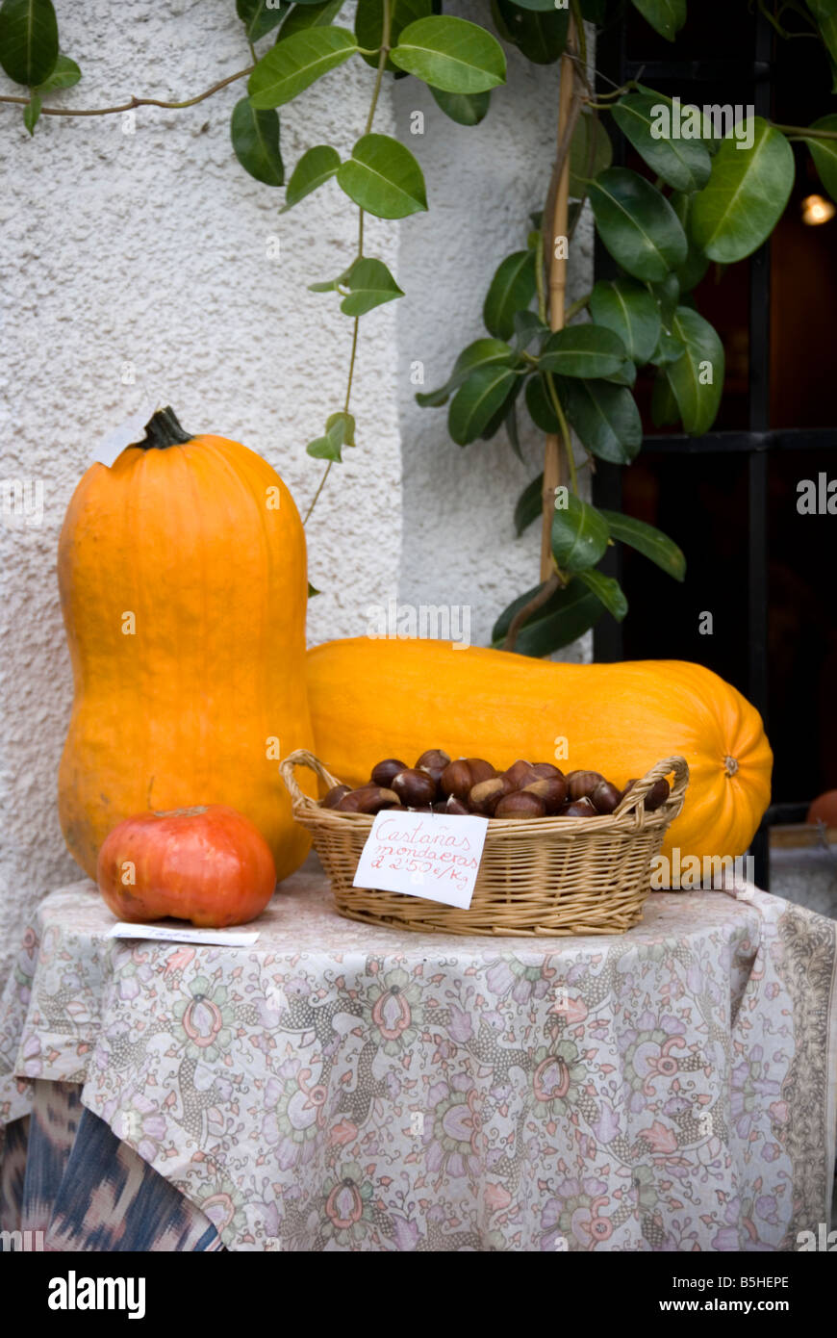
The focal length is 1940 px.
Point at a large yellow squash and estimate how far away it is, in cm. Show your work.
Location: (182, 638)
Opposite edges: (170, 410), (178, 807)
Apparent size = √((178 − 170)² + (807 − 410)²) = 397 px
True size ≈ 34.5 cm
Distance from the camera = focal length × true size / apparent size = 1940 × 34.5 / 397 = 168.6 cm
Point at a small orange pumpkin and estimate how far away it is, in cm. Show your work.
Location: (186, 867)
Opposite edges: (96, 867), (274, 867)
Apparent size = 274 − 96 = 178 px
True size ≈ 14.2 cm
Distance from the camera = focal length × true size / apparent size = 1940 × 14.2 / 178 = 154.8 cm
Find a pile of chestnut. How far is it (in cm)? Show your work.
Location: (484, 788)
Opposite edges: (329, 791), (666, 793)
Apparent size = √((666 − 329)² + (793 − 791)²) = 337 px
True size ≈ 27.1 cm
Distance from the camera = focal length × true size / apparent size = 1940 × 27.1 / 337 = 156.0 cm
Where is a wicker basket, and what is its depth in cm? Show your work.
Location: (512, 863)
Opposite edges: (324, 863), (648, 863)
Apparent size = 648 − 324 = 324 px
True size ≈ 25.5 cm
Distance from the camera = focal length × true size / apparent size = 1940 × 25.5 / 324 = 152.7 cm
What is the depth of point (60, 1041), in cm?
154.7
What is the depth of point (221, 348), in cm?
188.9
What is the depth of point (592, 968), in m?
1.47
